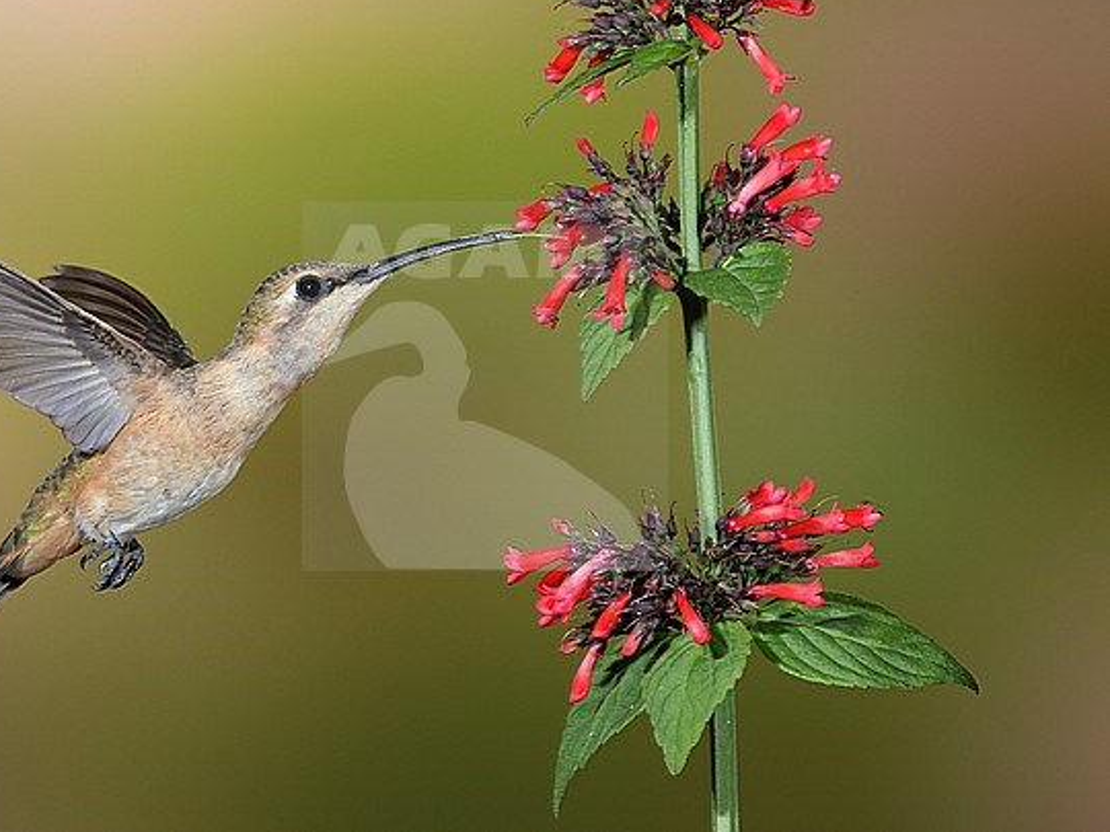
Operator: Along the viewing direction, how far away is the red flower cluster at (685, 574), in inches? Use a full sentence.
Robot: From where the picture was taken, the red flower cluster at (685, 574) is about 11.9 inches away.
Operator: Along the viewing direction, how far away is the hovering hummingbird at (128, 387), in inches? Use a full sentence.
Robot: From where the picture was taken, the hovering hummingbird at (128, 387) is about 13.1 inches away.
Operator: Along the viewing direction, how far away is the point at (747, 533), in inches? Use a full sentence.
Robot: From where the picture was taken, the point at (747, 533) is about 12.0 inches away.
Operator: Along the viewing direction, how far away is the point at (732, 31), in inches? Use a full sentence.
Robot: From where the picture was taken, the point at (732, 31) is about 11.8 inches away.
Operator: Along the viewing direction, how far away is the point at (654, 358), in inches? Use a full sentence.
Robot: From where the picture was taken, the point at (654, 358) is about 18.9 inches away.
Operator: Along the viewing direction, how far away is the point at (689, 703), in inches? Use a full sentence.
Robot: From where the picture was taken, the point at (689, 703) is about 11.1 inches away.
